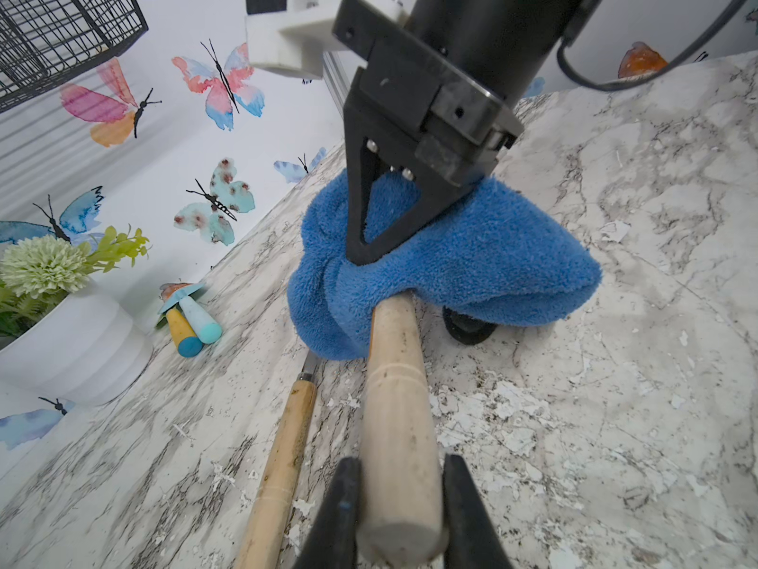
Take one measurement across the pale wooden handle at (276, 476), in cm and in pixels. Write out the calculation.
True size ≈ 2.3 cm
Endpoints: (263, 472), (296, 482)
Size in pixels = √((296 - 263)² + (482 - 472)²) = 34 px
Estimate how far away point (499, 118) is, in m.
0.103
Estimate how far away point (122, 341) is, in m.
0.382
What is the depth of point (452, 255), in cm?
14.2
